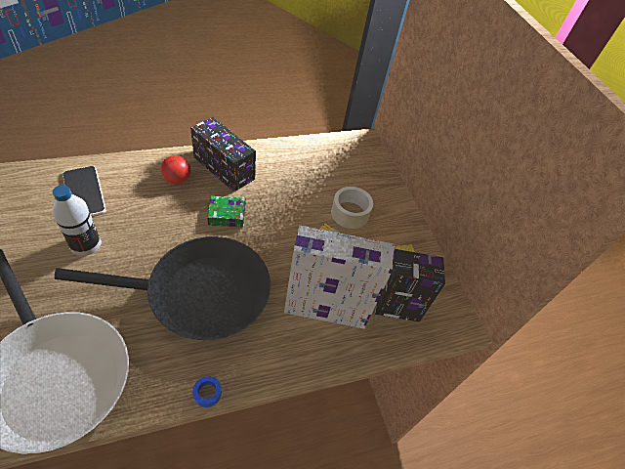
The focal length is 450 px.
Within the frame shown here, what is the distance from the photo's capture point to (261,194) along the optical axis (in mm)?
1124

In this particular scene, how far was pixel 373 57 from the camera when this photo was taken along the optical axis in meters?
1.930

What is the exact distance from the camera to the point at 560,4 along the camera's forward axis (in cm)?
223.4

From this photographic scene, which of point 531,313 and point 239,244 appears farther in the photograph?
point 239,244

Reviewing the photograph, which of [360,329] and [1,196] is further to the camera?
[1,196]

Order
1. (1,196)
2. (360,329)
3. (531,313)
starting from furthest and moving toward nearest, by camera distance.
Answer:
(1,196) → (360,329) → (531,313)

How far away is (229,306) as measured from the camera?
36.29 inches

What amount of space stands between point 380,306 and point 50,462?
123.2 centimetres

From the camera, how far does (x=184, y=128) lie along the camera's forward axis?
2.456 m

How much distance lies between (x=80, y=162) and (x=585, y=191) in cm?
108.2

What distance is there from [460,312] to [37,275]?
2.915 feet

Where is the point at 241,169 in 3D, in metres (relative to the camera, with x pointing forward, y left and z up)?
(1.080, 0.170, 0.155)

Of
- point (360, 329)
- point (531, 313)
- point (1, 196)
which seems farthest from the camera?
point (1, 196)

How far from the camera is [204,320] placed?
89.5cm

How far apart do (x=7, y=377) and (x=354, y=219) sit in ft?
2.444

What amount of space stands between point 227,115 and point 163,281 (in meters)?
1.823

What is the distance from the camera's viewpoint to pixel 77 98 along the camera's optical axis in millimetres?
2500

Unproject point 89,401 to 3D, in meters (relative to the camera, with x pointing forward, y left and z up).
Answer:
(0.779, 0.385, -0.287)

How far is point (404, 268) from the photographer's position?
845 millimetres

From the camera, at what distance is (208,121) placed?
3.669 ft

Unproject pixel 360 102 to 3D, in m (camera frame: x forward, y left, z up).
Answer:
(2.107, -0.226, 0.618)

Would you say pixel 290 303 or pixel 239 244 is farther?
pixel 239 244

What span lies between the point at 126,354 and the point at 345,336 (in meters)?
0.412
